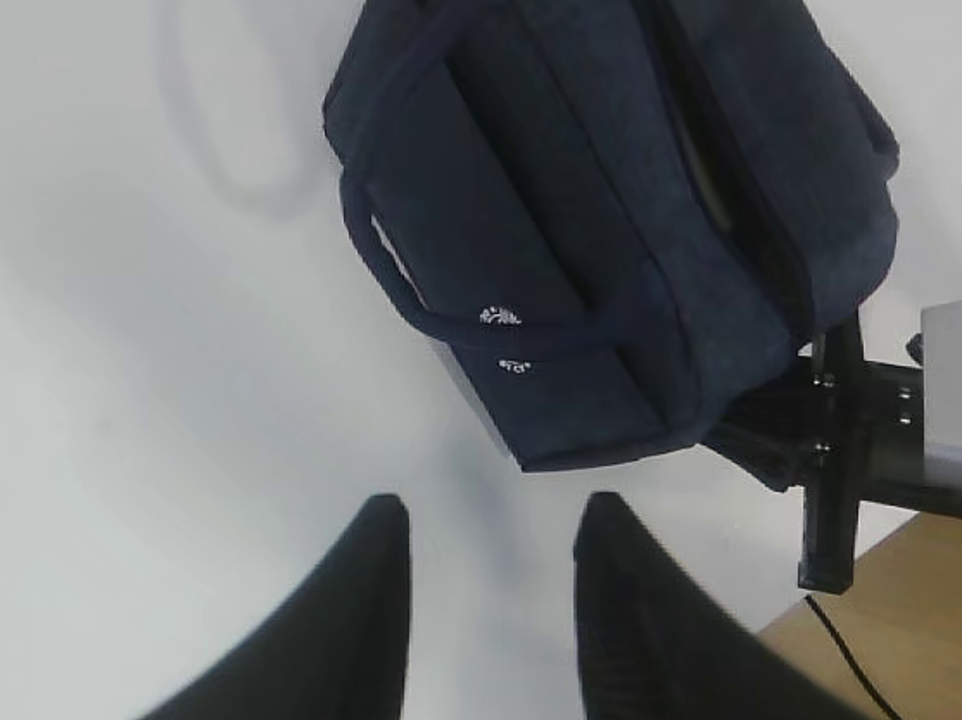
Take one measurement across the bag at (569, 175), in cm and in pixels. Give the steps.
Actual size ≈ 19.2 cm
Endpoints: (389, 296), (809, 16)
Apparent size = √((809 − 389)² + (296 − 16)²) = 505 px
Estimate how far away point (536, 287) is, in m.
0.340
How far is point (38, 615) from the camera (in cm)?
38.4
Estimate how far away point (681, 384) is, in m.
0.294
